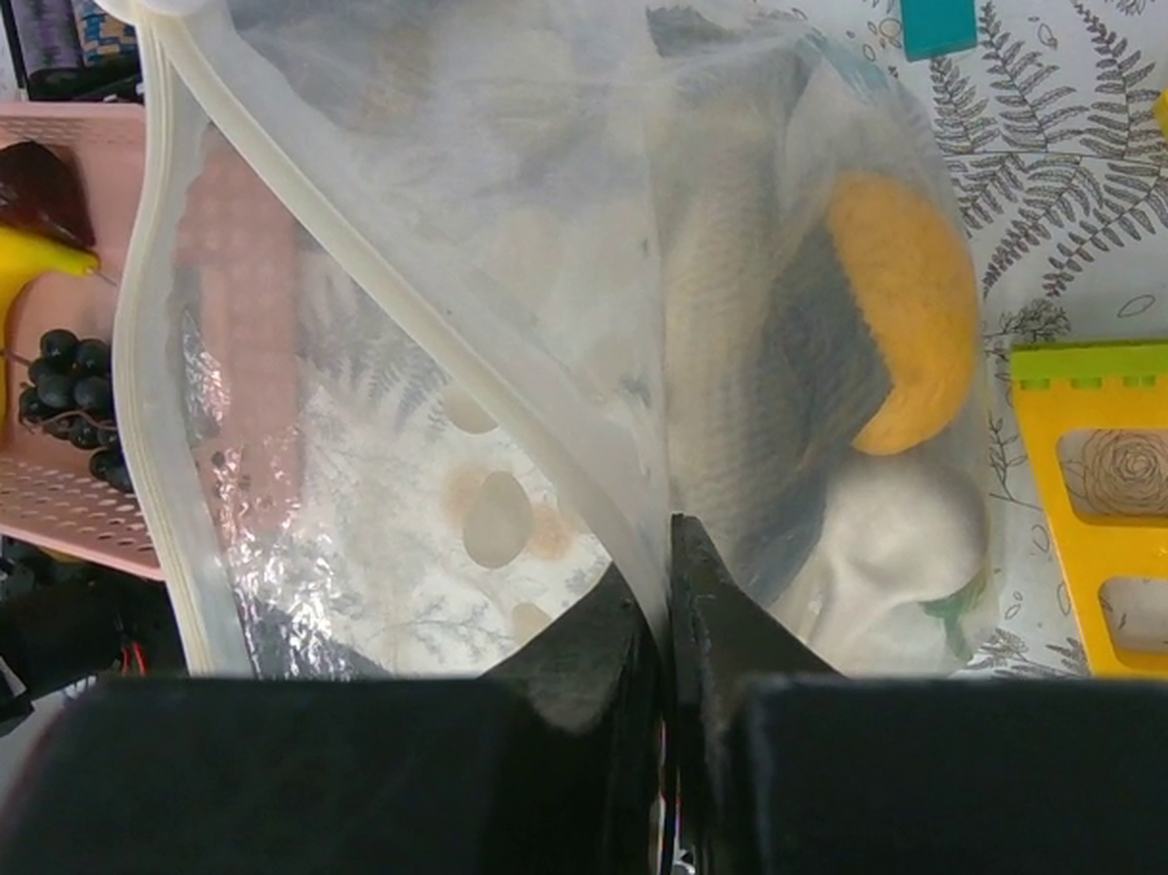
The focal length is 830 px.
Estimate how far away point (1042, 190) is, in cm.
29.5
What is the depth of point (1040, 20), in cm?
28.6
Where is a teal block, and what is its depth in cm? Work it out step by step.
Location: (939, 39)
Endpoints: (903, 11), (973, 4)
Size in pixels = sqrt((973 - 903)^2 + (11 - 4)^2) = 70 px
True size: about 2.4 cm
Depth = focal length * true size / size in pixels = 830 * 2.4 / 70 = 28.5 cm
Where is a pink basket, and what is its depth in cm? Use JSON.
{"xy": [20, 489], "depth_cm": 46.6}
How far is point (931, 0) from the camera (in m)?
0.289
